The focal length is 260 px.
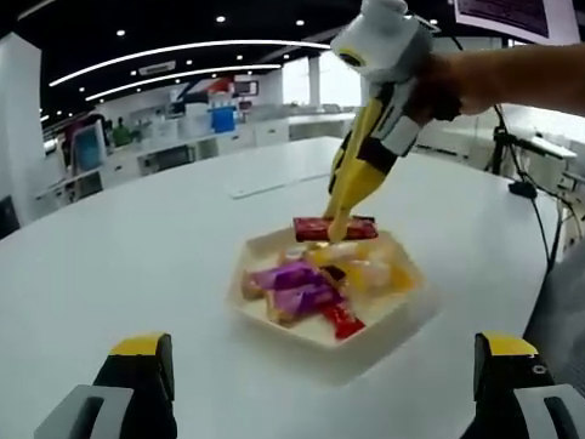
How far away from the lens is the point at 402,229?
392 mm

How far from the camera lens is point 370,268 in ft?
0.859

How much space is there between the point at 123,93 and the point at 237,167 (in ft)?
22.588

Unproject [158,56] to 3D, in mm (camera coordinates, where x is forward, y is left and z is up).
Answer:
(4358, 3144, 3657)

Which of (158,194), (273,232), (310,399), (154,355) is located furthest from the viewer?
(158,194)

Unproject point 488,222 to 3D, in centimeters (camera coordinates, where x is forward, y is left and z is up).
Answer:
(38.1, -36.6, -0.3)

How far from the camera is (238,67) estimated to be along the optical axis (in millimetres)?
5706

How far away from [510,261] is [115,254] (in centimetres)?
66.6

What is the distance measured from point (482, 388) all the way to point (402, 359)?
0.144 m

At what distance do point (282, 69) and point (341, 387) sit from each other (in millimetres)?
6939

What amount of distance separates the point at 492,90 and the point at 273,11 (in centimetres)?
484.9

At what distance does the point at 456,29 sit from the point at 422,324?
207.60 inches

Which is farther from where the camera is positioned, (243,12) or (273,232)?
(243,12)

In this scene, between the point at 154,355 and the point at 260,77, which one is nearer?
the point at 154,355

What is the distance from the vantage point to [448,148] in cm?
391.7

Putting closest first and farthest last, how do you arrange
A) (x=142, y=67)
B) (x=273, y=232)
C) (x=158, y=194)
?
(x=273, y=232)
(x=158, y=194)
(x=142, y=67)

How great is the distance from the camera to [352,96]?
504.2cm

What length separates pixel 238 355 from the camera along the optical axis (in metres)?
0.209

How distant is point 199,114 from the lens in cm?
230.1

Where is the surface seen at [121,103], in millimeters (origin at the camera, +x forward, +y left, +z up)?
(5225, 4638, 3067)

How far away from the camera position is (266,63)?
18.994 feet

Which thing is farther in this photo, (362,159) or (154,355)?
(362,159)

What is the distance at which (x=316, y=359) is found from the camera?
7.86 inches
